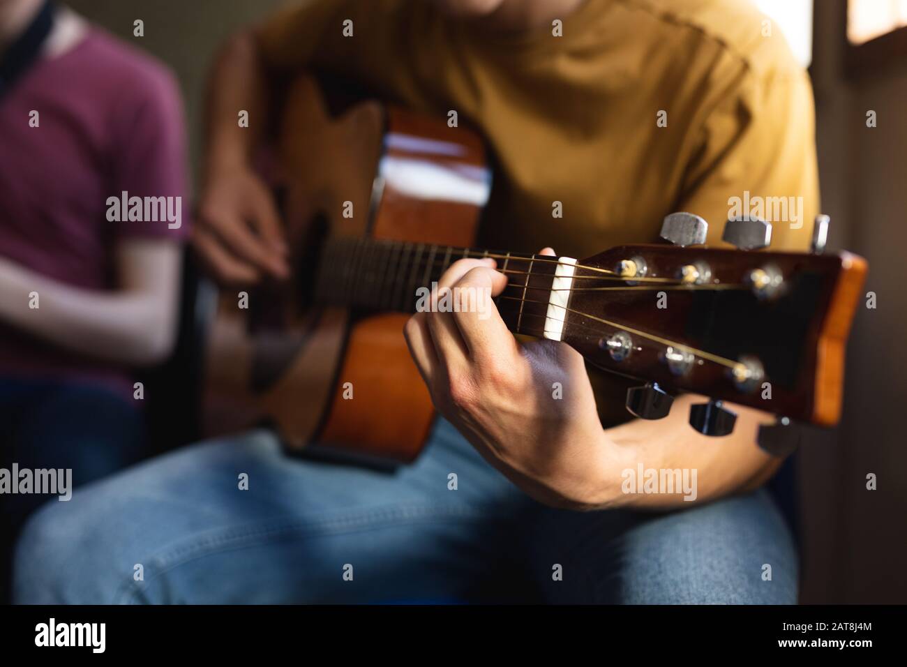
In this image, the depth of the blue jeans at 384,536 is roughly 31.6 inches.
In this image, the depth of the spot at 402,444 is roughly 31.9 inches.
In this image, the depth of the guitar neck is roughly 27.0 inches.
In this image, the depth of the guitar headstock is roughly 21.0 inches.
In this image, the depth of the spot at 348,550 is roughly 31.5 inches.
In this image, the depth of the spot at 111,404 is roughly 40.4 inches.
The guitar neck at 425,268 and the spot at 348,550 are 9.4 inches apart.
As the crow flies, the blue jeans at 384,536 to the spot at 111,404 is 14.3 inches.
